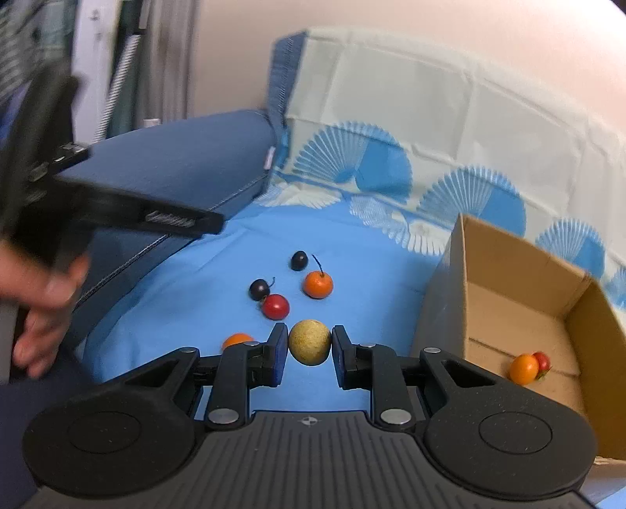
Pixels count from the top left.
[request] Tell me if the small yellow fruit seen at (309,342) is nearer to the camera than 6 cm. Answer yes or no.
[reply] No
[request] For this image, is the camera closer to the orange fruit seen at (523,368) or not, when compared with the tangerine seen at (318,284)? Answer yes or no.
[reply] Yes
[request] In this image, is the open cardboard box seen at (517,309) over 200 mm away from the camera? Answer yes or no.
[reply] Yes
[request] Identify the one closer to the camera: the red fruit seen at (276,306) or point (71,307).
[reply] point (71,307)
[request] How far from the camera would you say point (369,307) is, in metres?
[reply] 0.400
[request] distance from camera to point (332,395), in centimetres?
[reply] 28.2
